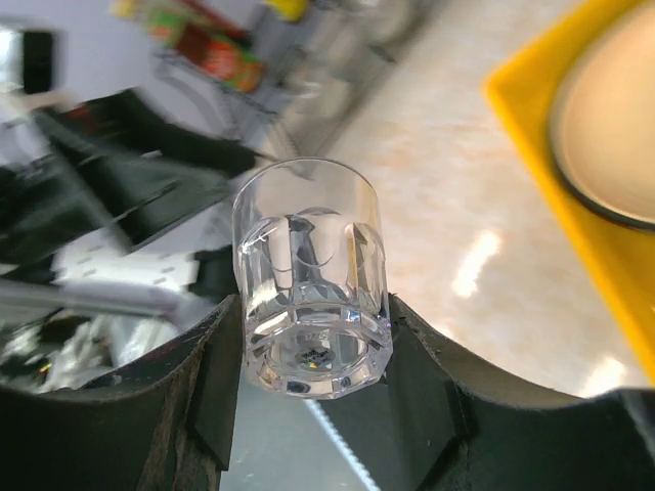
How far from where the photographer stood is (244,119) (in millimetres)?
819

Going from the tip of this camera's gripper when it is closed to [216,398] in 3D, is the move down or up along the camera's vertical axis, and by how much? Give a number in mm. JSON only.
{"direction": "down", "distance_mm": 18}

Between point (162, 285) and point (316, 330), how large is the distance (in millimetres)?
502

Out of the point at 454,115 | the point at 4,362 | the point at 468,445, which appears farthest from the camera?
the point at 4,362

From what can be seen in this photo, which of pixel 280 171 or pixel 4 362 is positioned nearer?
pixel 280 171

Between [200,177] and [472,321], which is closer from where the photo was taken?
[200,177]

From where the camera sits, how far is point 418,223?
0.498 metres

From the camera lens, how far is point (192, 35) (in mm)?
493

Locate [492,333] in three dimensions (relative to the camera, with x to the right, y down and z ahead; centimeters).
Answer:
(16.7, 8.6, 40.3)

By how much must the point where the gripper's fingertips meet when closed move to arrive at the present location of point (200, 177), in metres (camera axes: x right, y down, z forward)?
(-0.076, -0.065, 0.102)

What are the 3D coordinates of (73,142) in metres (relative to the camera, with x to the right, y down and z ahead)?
(-0.151, -0.063, 0.235)

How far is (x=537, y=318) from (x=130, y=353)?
103.8 cm

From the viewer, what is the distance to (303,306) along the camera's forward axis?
114mm

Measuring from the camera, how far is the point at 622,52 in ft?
1.124

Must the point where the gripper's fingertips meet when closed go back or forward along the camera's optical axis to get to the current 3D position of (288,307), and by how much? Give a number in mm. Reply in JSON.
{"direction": "back", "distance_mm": 34}

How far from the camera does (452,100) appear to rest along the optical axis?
19.56 inches

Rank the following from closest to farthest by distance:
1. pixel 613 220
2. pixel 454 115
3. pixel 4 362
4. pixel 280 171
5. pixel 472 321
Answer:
pixel 280 171, pixel 613 220, pixel 472 321, pixel 454 115, pixel 4 362

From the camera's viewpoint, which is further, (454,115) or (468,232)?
(454,115)

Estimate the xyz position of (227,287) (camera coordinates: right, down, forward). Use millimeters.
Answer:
(-139, 55, 560)

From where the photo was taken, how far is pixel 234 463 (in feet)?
2.133

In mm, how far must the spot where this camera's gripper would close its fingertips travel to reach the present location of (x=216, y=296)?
436

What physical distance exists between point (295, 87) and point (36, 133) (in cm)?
39.7

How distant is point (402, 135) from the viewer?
1.789ft

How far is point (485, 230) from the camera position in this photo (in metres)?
0.431

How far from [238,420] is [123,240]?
50.7cm

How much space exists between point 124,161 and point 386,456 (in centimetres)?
40.7

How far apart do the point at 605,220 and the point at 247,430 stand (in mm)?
577
